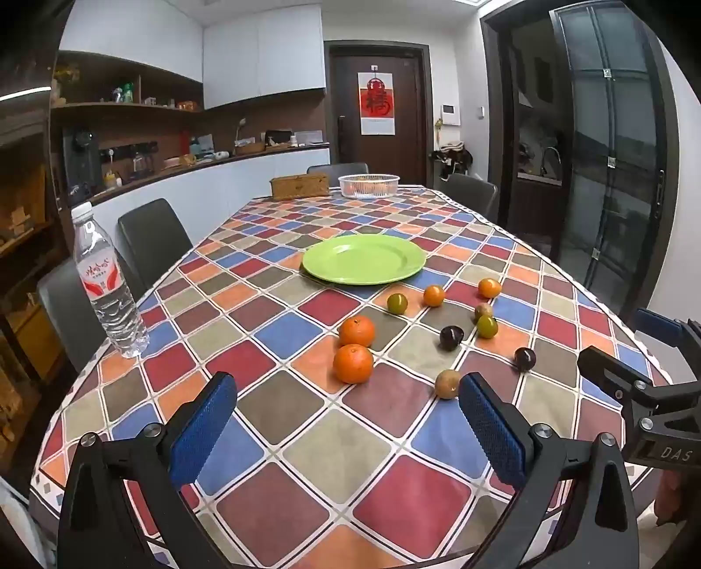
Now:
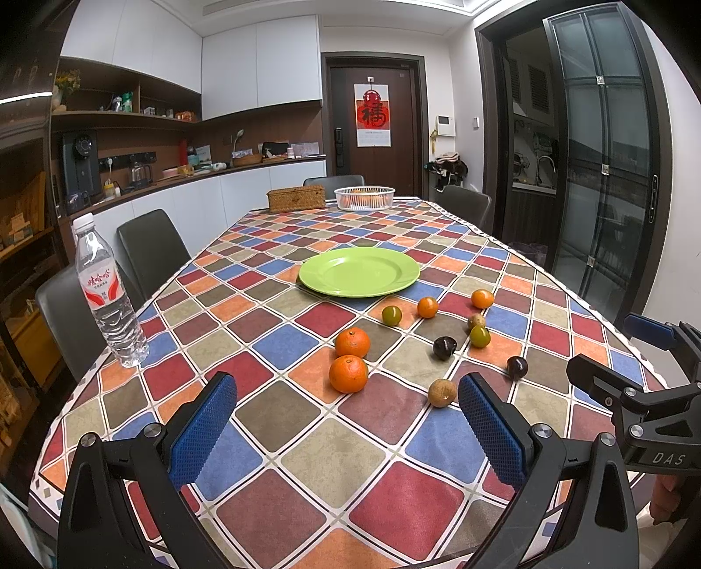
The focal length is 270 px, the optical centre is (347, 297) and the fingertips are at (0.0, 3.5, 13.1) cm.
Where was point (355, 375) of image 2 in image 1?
[360, 365]
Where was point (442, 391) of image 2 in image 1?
[450, 382]
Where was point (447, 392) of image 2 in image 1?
[454, 383]
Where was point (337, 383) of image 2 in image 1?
[341, 373]
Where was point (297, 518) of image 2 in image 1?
[299, 513]
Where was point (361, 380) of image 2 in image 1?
[366, 370]
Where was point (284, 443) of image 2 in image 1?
[286, 435]
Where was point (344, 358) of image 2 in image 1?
[348, 347]
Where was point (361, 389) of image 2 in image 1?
[366, 380]
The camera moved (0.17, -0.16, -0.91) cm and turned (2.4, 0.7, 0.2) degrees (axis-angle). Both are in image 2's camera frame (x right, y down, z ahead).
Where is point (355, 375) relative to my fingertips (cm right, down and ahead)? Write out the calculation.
In image 1: (360, 365)
Lens distortion: small
Without the rotation = (360, 365) rotated by (-2.4, -0.7, -0.2) degrees = (357, 377)
Shift in x = 357 - 355 = 2 px, too small to triangulate
Depth by eye ≈ 25.2 cm
Right of the camera ≈ 0.8 cm
Down from the camera ≈ 7.5 cm
Offset = (right, down, depth) - fingertips = (0.8, 7.5, 25.2) - (0.0, 3.5, 13.1) = (0.8, 4.0, 12.1) cm
Between the fingers? no
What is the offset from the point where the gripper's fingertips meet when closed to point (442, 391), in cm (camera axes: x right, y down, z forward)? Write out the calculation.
In image 1: (450, 382)
Lens distortion: small
Without the rotation = (450, 382) rotated by (-2.4, -0.7, -0.2) degrees = (448, 394)
Shift in x = 448 - 442 = 6 px, too small to triangulate
Depth by eye ≈ 22.9 cm
Right of the camera ≈ 8.8 cm
Down from the camera ≈ 8.8 cm
Offset = (right, down, depth) - fingertips = (8.8, 8.8, 22.9) - (0.0, 3.5, 13.1) = (8.8, 5.3, 9.8) cm
Between the fingers? no
